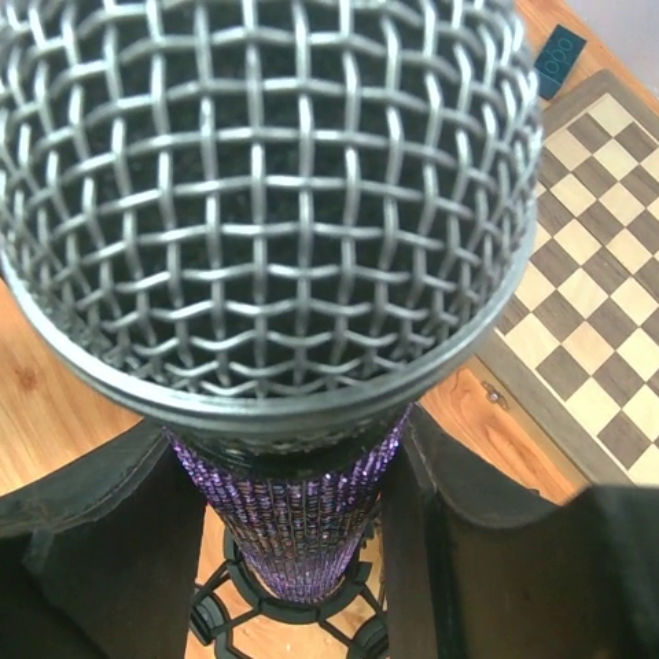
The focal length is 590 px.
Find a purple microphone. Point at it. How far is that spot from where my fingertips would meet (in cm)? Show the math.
Where the fingertips would meet: at (287, 397), depth ~ 14.9 cm
Purple microphone: at (258, 165), depth ~ 5.0 cm
Forward = object depth - fingertip depth = 5.0 - 14.9 = -9.9 cm
Right of the fingertips ~ 0.2 cm
Down from the fingertips ~ -3.2 cm
Straight-line distance = sqrt(forward**2 + right**2 + down**2) = sqrt((-9.9)**2 + 0.2**2 + (-3.2)**2) = 10.4 cm
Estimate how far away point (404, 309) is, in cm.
5.8
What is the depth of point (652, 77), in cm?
54.0
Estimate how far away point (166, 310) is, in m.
0.055
